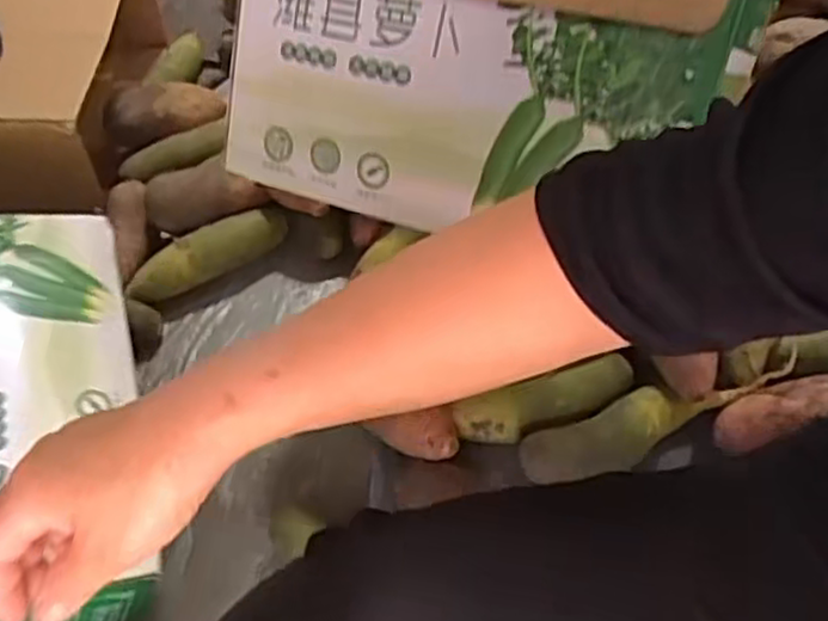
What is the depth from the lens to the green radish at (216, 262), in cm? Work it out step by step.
Opposite edges: (125, 292), (285, 218)
Physical span across the line of sight: about 19.7 cm
Apparent span = sqrt((285 - 125)^2 + (292 - 218)^2) = 176 px
Focal length: about 840 px
Depth = focal length * physical span / apparent span = 840 * 19.7 / 176 = 94.0 cm
